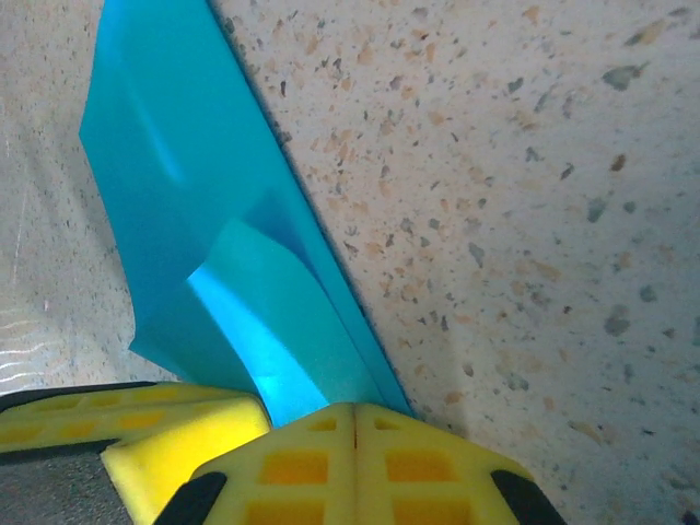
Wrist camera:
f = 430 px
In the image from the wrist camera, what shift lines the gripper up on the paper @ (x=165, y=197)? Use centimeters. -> 6.4 to the left; 3.0 up
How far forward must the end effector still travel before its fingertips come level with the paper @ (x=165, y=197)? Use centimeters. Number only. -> 6.9
